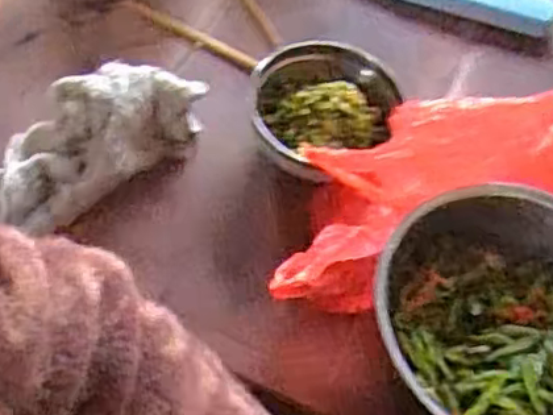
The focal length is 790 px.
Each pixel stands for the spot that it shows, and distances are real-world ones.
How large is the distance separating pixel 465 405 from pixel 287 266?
0.17 meters

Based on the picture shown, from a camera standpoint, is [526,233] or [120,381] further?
[526,233]

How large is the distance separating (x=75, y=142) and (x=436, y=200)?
311mm

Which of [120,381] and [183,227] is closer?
[120,381]

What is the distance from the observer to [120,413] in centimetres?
32.3

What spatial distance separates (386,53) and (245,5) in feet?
0.55

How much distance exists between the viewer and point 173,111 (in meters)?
0.70

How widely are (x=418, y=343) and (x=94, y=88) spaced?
1.119 feet

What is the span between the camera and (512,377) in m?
0.63

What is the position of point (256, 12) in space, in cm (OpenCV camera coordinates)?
(-2.3, -22.3, 89.1)

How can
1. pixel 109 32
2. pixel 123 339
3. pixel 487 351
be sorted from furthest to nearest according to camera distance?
pixel 109 32
pixel 487 351
pixel 123 339

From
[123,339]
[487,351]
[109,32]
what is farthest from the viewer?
[109,32]

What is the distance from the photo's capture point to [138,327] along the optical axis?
0.34 meters

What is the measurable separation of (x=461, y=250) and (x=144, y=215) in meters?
0.28

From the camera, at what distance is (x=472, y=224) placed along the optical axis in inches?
26.82

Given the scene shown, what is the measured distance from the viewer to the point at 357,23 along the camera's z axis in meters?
0.89

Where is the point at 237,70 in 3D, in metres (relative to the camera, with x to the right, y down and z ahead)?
(-0.039, -0.137, 0.781)

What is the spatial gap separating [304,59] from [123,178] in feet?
0.68

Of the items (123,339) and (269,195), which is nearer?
(123,339)

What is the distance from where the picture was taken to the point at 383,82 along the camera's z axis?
741 mm

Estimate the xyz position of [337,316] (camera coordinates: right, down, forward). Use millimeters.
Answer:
(49, 89, 670)

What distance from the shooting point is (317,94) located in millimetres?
715

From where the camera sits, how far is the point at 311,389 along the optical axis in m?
0.65
